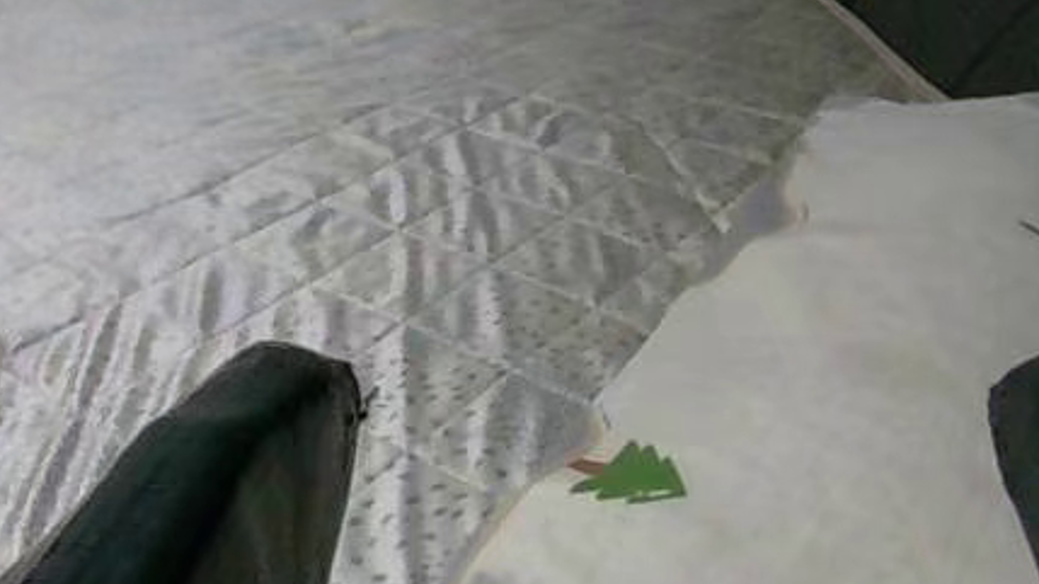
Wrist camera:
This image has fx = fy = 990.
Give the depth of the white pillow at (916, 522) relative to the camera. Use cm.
37.5 centimeters
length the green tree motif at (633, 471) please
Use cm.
4.7 centimeters
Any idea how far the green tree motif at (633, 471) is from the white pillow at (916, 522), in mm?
115 millimeters
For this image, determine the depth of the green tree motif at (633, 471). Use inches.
16.4 inches
